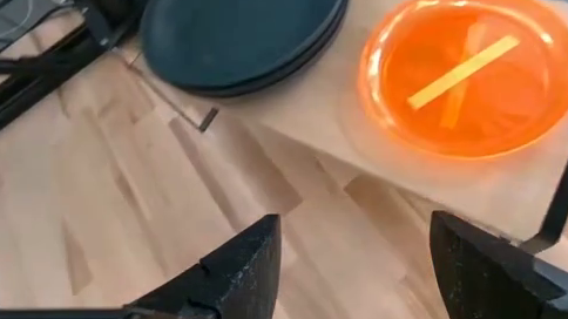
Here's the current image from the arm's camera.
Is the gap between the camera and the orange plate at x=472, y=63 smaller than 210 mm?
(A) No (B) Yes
A
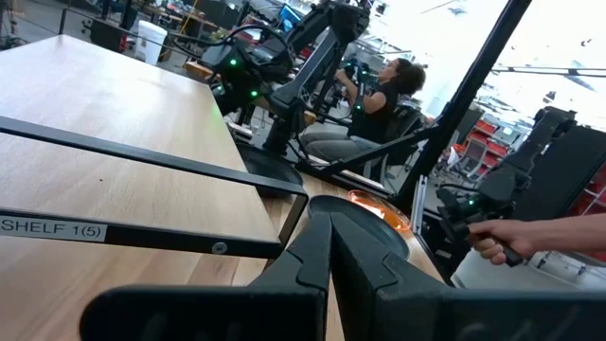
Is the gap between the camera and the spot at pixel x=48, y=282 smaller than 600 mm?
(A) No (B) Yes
B
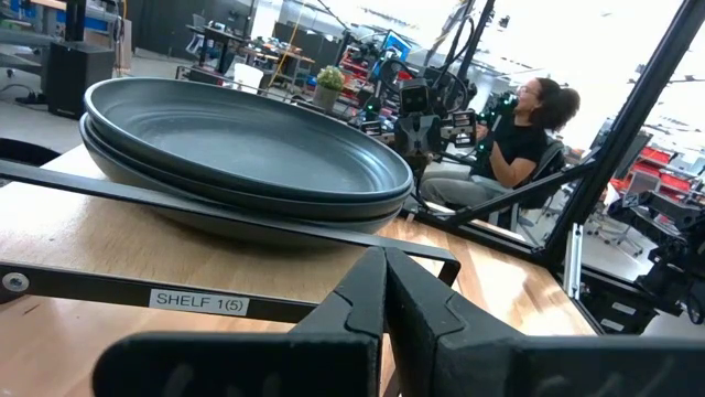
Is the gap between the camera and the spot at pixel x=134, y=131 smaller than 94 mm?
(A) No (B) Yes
A
